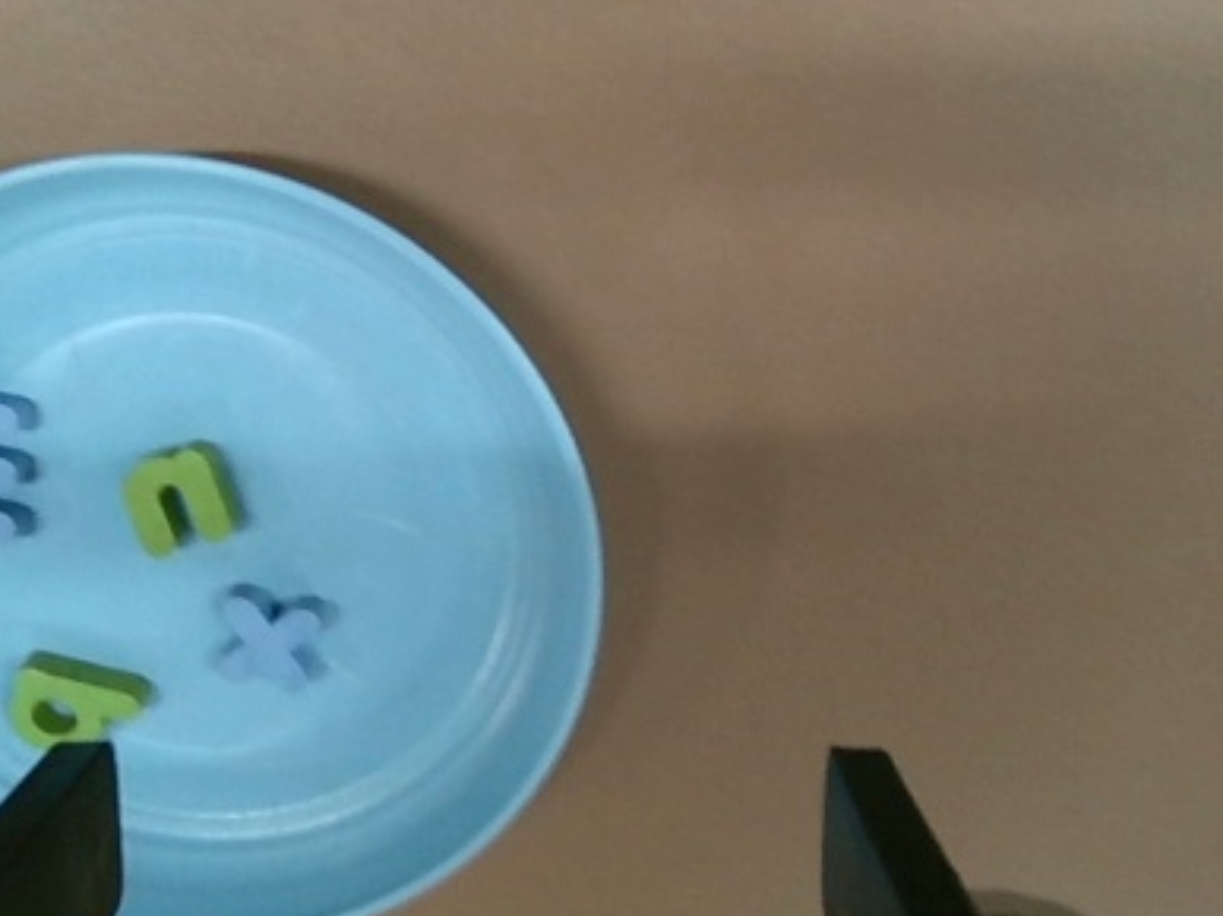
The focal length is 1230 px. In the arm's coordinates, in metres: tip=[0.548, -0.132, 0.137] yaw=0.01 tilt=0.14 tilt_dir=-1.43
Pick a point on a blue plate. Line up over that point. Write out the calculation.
Blue plate: pixel (342, 601)
Spot straight below the gripper: (493, 486)
Offset right in the image ≈ -0.039 m
Offset up in the image ≈ -0.032 m
Image right, in the arm's axes = (cos(yaw), sin(yaw)) = (cos(0.01), sin(0.01)) = (1.000, 0.010)
Image up, in the arm's axes = (-sin(yaw), cos(yaw)) = (-0.010, 1.000)
Move = offset right × image right + offset up × image up = -0.039 × (1.000, 0.010) + (-0.032) × (-0.010, 1.000) = (-0.039, -0.032) m
Target = tip + move = (0.548, -0.132) + (-0.039, -0.032) = (0.509, -0.164) m
Distance to move = √((-0.039)² + (-0.032)²) = 0.050 m
Lined up before moving (within 0.02 m)? 0.050 ≥ 0.02, so no
